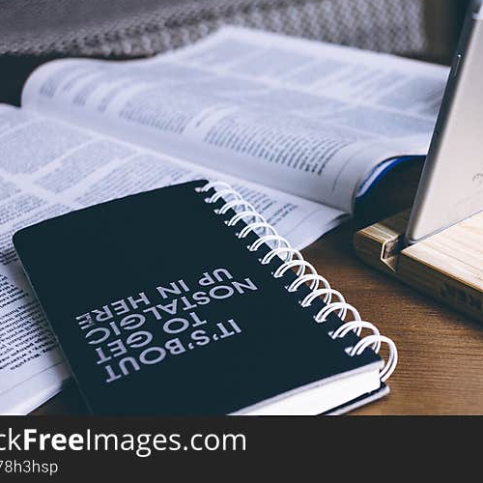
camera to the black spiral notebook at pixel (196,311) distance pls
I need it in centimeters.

Approximately 49.6 centimeters.

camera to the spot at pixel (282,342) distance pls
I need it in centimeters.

Approximately 47.3 centimeters.

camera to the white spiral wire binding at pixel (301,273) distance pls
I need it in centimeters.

Approximately 52.8 centimeters.

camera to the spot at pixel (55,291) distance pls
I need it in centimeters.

Approximately 51.7 centimeters.

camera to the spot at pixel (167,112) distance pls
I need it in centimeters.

Approximately 71.3 centimeters.

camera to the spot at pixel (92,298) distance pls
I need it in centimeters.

Approximately 51.1 centimeters.

